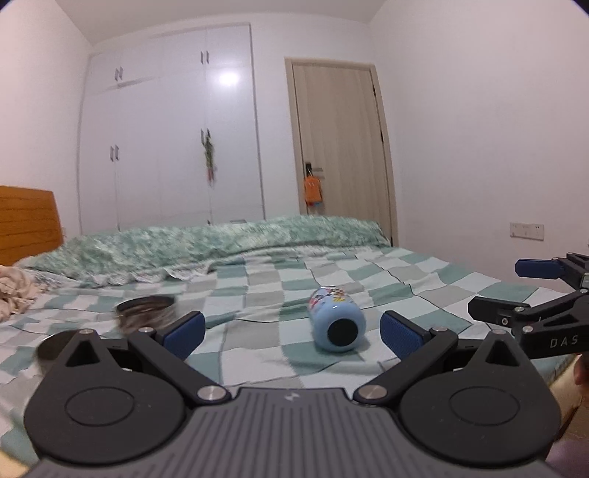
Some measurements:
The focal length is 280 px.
Input: How far back from the lens is the spot at (370, 131)?
Output: Approximately 233 cm
Input: Is the spot at (512, 268) in excess of 280 cm from the lens?
Output: No
Input: Tell me: the spot at (419, 36) or the spot at (305, 55), which is nearer the camera?
Output: The spot at (419, 36)
Input: What's the camera depth reading for the spot at (517, 195)?
Output: Approximately 116 cm
Input: Give me the range from the camera to the spot at (374, 219).
Output: Approximately 242 cm
Input: What's the camera's distance to the spot at (177, 217)?
Output: Approximately 211 cm
